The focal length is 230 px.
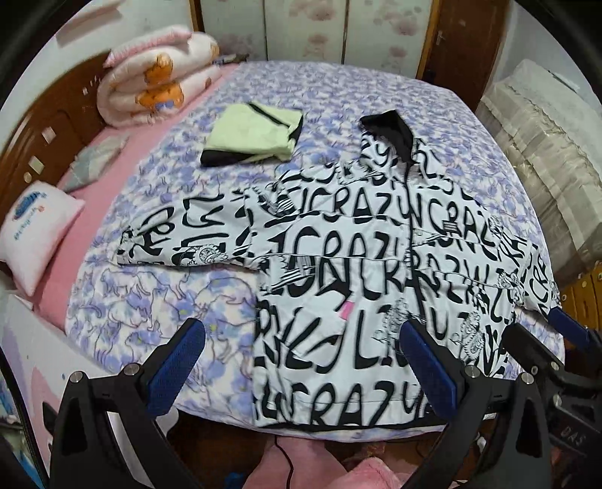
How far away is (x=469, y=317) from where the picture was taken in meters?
0.361

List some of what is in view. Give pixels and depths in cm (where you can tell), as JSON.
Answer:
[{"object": "purple floral bedspread", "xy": [162, 301], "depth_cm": 40.0}, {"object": "folded light-green garment", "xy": [252, 135], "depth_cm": 58.4}, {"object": "small pillow", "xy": [34, 225]}, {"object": "rolled quilt", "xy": [150, 90], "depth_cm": 68.0}]

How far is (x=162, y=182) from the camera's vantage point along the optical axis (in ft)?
1.814

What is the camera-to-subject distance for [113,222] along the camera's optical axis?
0.490m

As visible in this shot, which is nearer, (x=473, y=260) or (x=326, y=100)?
(x=473, y=260)

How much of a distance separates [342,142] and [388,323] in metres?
0.529

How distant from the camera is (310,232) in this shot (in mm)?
460

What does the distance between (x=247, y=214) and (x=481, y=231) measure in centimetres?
58.8

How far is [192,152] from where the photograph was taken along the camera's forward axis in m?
0.616

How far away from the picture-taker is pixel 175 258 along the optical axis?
0.413 metres

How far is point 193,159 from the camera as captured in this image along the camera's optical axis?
0.599 meters

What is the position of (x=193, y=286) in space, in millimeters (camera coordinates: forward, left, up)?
(416, 206, -62)

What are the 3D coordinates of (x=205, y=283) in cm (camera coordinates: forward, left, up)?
(41.9, 18.0, -5.6)

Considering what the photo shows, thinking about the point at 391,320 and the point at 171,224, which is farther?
the point at 171,224

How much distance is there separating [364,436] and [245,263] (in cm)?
39.3

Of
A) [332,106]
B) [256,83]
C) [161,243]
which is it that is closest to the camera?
[161,243]

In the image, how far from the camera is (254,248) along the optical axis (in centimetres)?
43.2

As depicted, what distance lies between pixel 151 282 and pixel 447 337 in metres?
0.599
